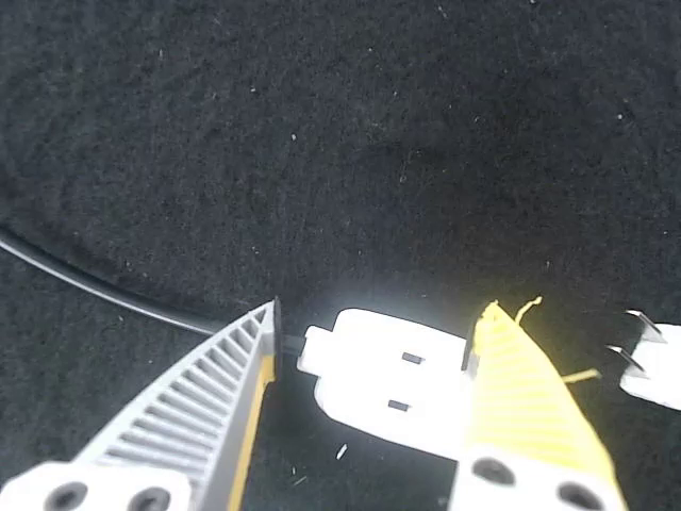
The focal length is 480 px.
Input: What distance is the point at (x=183, y=318) from the camera at?
Options: 29.1 centimeters | 13.6 centimeters
Output: 13.6 centimeters
Input: Give the depth of the outlet socket located at (x=388, y=377) relative to the camera.
Options: 12.8 centimeters | 6.7 centimeters
Output: 12.8 centimeters
Input: Between the outlet socket located at (x=388, y=377) and the point at (x=402, y=425), what's the distance?
Options: 1.2 centimeters | 2.6 centimeters
Output: 1.2 centimeters
Input: Who's closer to the camera, the point at (x=402, y=425) or the point at (x=469, y=195)?
Options: the point at (x=469, y=195) | the point at (x=402, y=425)
Output: the point at (x=402, y=425)
Input: Looking at this photo, what's the depth of the point at (x=208, y=167)?
Options: 8.2 centimeters | 23.6 centimeters | 13.9 centimeters
Output: 13.9 centimeters
Input: What's the depth to the point at (x=263, y=129)?
Options: 6.8 centimeters | 9.8 centimeters | 14.1 centimeters
Output: 14.1 centimeters
Input: Length of the straight line joining the point at (x=420, y=299) and the point at (x=430, y=261)? Use centimetres.
Output: 1.2 centimeters
Input: Work out how far the point at (x=430, y=261) is from the camera's viewpoint.
Options: 9.8 centimeters | 21.3 centimeters | 14.4 centimeters
Output: 14.4 centimeters
